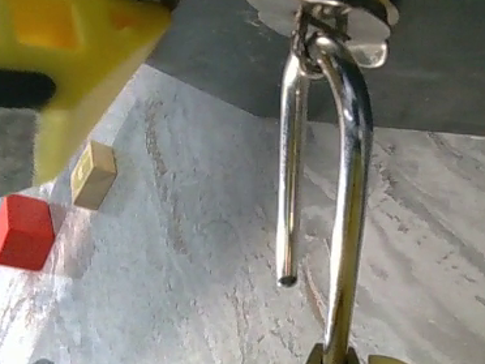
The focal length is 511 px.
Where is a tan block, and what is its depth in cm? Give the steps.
Pixel: (93, 175)
Edge pixels: (78, 207), (108, 146)
Apparent size = sqrt((108 - 78)^2 + (207 - 146)^2) = 68 px
Real size: about 4.0 cm
Depth = focal length * real size / apparent size = 511 * 4.0 / 68 = 30.1 cm
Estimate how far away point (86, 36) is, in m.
0.08
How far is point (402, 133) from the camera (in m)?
0.13
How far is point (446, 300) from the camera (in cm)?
11.0
